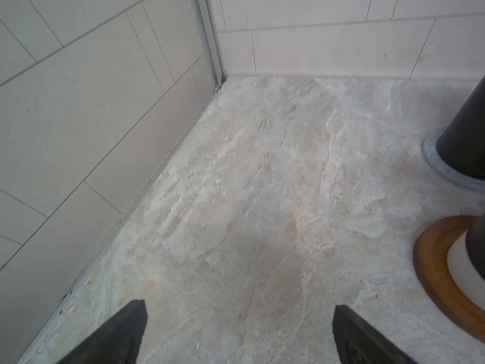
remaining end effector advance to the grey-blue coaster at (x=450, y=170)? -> Something like 16.4 centimetres.
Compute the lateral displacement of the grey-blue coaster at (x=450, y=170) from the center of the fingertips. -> 25.3 centimetres to the right to line up with the grey-blue coaster at (x=450, y=170).
